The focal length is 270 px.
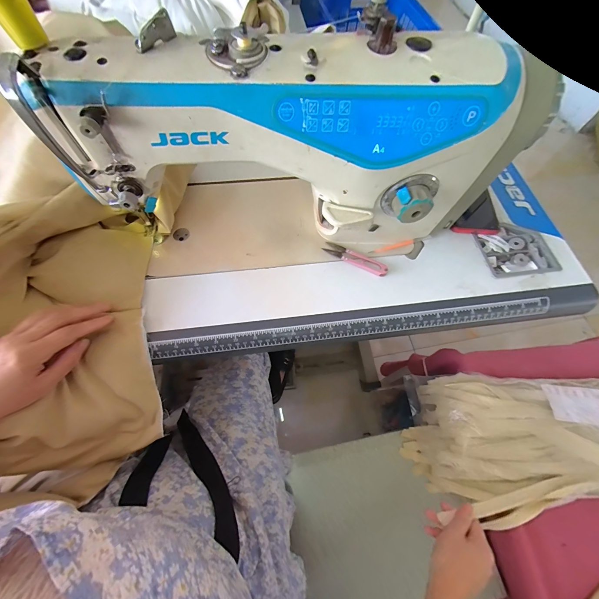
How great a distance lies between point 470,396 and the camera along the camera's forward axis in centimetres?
49.9

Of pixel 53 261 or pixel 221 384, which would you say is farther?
pixel 221 384

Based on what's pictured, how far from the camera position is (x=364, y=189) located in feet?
1.010

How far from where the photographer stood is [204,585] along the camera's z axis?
7.54 inches

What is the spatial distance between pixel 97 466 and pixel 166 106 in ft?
1.425

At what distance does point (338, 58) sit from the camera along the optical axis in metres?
0.240

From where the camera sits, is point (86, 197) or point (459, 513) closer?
point (86, 197)

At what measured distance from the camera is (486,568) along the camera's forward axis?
35.6 cm

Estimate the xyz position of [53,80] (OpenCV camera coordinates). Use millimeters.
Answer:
(-202, -179, 217)

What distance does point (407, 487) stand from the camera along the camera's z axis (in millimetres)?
544

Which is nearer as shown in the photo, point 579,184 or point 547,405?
point 547,405

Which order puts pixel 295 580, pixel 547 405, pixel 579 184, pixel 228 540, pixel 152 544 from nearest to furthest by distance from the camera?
pixel 152 544 < pixel 228 540 < pixel 295 580 < pixel 547 405 < pixel 579 184

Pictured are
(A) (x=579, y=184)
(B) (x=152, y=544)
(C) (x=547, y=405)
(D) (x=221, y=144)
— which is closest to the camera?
(B) (x=152, y=544)

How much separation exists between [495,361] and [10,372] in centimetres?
73.9

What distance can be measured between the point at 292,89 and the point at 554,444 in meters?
0.652

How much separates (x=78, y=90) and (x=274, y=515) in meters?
0.538

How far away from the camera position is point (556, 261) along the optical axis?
0.437 meters

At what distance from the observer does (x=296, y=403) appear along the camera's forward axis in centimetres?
104.0

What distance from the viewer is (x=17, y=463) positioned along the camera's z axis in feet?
1.005

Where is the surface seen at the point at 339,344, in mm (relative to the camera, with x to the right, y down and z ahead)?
(153, 175, 1067)

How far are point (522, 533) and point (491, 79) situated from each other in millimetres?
665

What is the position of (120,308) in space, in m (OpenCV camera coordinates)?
(-0.236, 0.012, 0.355)

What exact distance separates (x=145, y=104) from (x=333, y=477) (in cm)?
64.8
